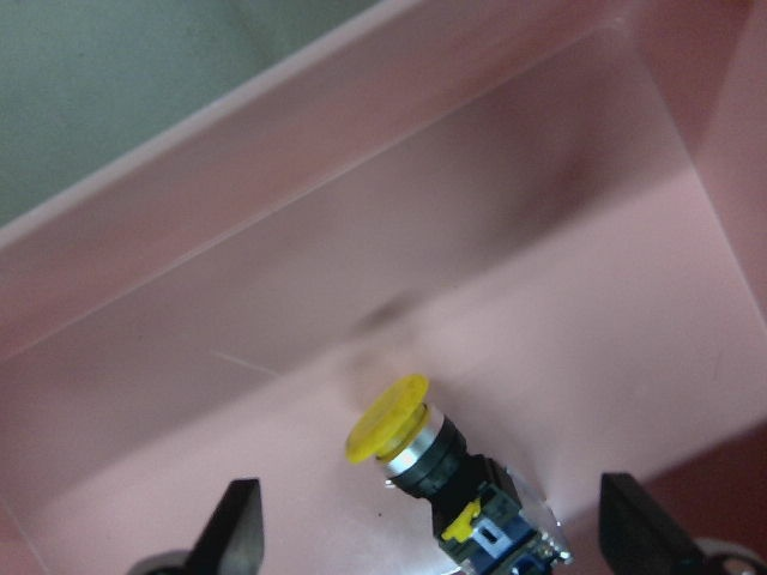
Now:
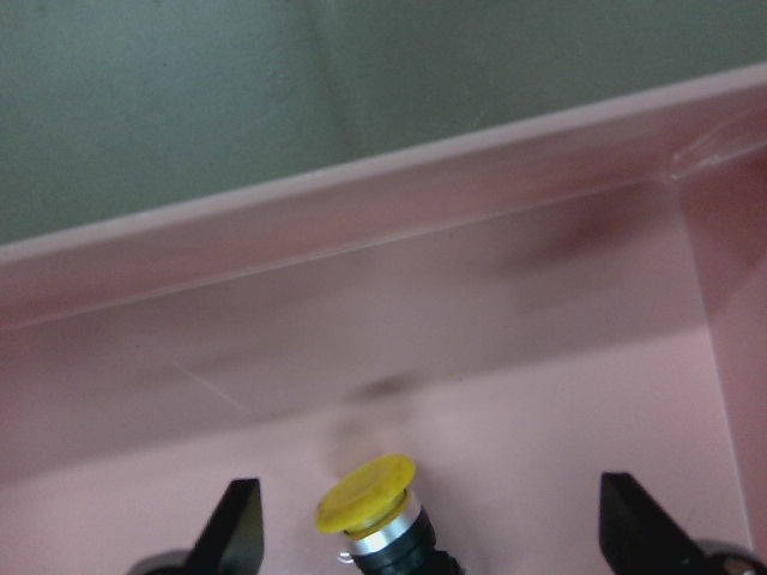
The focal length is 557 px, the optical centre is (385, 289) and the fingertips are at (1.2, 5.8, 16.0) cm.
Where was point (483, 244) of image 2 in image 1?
[444, 148]
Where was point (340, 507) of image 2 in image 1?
[364, 435]
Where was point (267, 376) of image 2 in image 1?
[269, 333]
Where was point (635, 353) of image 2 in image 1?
[626, 215]
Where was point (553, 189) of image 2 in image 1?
[501, 64]
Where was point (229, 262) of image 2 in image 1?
[195, 232]
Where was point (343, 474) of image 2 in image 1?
[366, 406]
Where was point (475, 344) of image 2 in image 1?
[460, 249]
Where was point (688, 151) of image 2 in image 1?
out of view
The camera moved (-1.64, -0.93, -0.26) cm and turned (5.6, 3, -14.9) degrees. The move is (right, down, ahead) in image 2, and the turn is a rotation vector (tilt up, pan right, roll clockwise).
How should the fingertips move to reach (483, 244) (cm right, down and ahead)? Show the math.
Same point in image 1: (444, 148)
Lens distortion: small
Corrected for the turn = (444, 148) rotated by (-5.6, -3, 14.9) degrees = (441, 220)
Parallax in x = 441 - 483 = -42 px
Pixels from centre = 441 - 385 = 56 px
Depth = (focal length * move right - pixels from centre * move ahead) / parallax = (557 * (-1.64) - 56 * (-0.26)) / (-42) = (-913.48 - (-14.56)) / (-42) = -898.92 / (-42) = 21.4 cm
Right of the camera = (x - centre x) * depth / focal length = (483 - 385) * 21.4 / 557 = 3.8 cm
Down from the camera = (y - centre y) * depth / focal length = (244 - 289) * 21.4 / 557 = -1.7 cm
Offset = (right, down, depth) - fingertips = (3.8, -1.7, 21.4) - (1.2, 5.8, 16.0) = (2.6, -7.5, 5.4) cm
Between the fingers? no
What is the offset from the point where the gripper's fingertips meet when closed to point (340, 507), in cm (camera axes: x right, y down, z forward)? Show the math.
Same point in image 1: (364, 435)
Lens distortion: small
Corrected for the turn = (364, 435) rotated by (-5.6, -3, 14.9) degrees = (288, 481)
Parallax in x = 288 - 340 = -52 px
Pixels from centre = 288 - 385 = -97 px
Depth = (focal length * move right - pixels from centre * move ahead) / parallax = (557 * (-1.64) - (-97) * (-0.26)) / (-52) = (-913.48 - 25.22) / (-52) = -938.7 / (-52) = 18.1 cm
Right of the camera = (x - centre x) * depth / focal length = (340 - 385) * 18.1 / 557 = -1.5 cm
Down from the camera = (y - centre y) * depth / focal length = (507 - 289) * 18.1 / 557 = 7.1 cm
Offset = (right, down, depth) - fingertips = (-1.5, 7.1, 18.1) - (1.2, 5.8, 16.0) = (-2.7, 1.3, 2.1) cm
Between the fingers? no
